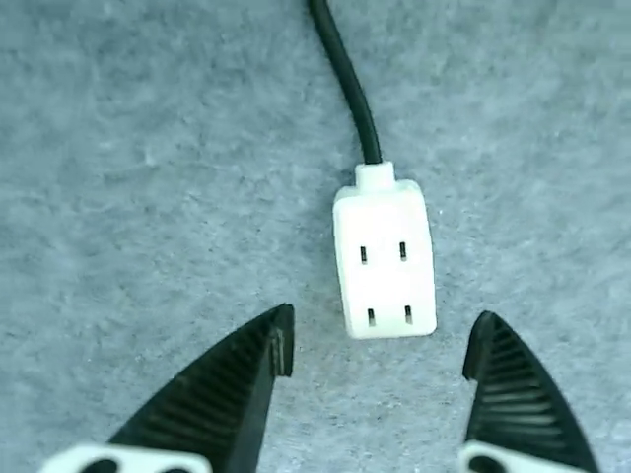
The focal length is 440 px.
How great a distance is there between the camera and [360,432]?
0.678 ft

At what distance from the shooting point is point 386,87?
14.1 cm

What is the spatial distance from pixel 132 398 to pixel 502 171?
0.608ft

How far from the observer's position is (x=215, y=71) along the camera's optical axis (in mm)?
141

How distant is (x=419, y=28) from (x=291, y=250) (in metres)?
0.09

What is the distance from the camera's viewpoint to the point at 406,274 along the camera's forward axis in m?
0.14

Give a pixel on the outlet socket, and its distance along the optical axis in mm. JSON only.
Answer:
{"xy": [385, 237], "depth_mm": 138}

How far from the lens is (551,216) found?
0.16 meters

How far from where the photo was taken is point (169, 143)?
15.1 cm

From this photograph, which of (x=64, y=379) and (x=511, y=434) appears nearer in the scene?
(x=511, y=434)

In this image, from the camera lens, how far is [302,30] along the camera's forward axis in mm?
135

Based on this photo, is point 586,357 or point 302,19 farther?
point 586,357

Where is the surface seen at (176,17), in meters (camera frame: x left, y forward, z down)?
(0.045, 0.134, -0.066)

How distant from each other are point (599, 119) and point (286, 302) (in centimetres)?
12.6

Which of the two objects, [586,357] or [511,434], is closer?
[511,434]

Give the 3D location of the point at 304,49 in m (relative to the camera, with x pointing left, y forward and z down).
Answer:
(0.007, 0.137, -0.058)

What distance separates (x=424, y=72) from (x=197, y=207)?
0.296ft

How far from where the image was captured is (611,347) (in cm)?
18.0
